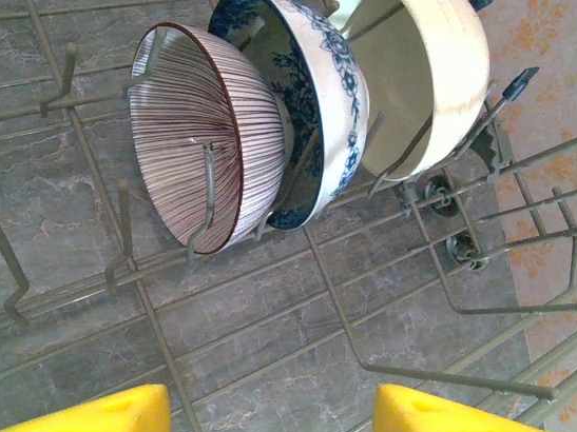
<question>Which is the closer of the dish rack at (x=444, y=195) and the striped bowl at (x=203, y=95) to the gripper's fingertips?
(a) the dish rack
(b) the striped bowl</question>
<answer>(b)</answer>
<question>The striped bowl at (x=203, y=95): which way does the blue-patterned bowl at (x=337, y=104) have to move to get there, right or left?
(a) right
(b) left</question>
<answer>(b)</answer>
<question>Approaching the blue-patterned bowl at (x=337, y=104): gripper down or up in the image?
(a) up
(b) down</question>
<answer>(a)</answer>
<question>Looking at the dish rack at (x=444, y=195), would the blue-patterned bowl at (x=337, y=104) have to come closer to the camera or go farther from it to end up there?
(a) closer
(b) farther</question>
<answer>(b)</answer>
